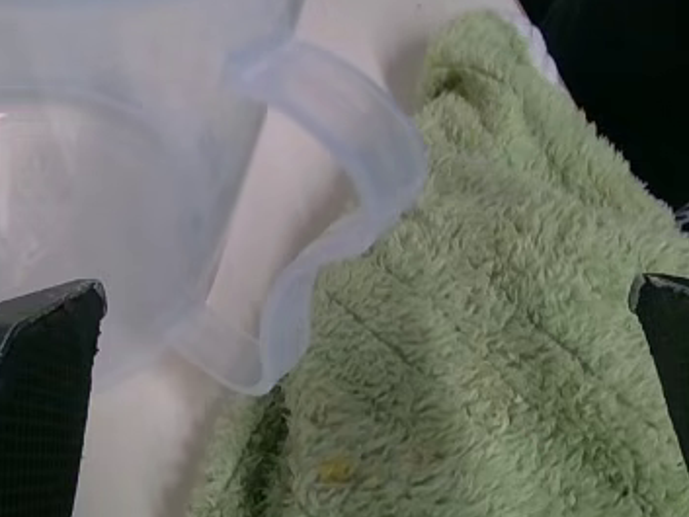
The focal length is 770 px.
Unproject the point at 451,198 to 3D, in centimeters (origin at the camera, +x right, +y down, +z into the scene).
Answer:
(2.0, -1.2, 15.0)

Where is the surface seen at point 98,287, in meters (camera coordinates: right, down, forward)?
(-0.032, 0.004, 0.098)

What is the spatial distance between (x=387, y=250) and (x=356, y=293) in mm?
10

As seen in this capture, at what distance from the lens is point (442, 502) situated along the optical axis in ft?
0.397

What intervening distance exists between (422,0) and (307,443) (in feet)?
0.599

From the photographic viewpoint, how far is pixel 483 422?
128mm

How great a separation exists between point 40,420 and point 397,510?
0.213ft

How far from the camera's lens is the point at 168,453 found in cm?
14.1

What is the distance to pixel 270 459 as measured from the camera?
13.5 centimetres

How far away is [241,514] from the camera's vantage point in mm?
128

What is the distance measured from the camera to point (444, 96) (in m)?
0.191

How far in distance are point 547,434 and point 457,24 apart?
4.82 inches

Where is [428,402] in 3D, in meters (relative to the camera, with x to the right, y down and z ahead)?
(0.014, 0.024, 0.128)

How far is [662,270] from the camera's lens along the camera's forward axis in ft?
0.477

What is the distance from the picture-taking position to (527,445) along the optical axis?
128mm

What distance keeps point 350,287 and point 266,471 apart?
0.035 metres

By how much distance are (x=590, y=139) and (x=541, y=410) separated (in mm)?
75

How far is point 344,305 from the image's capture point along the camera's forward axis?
0.447 feet
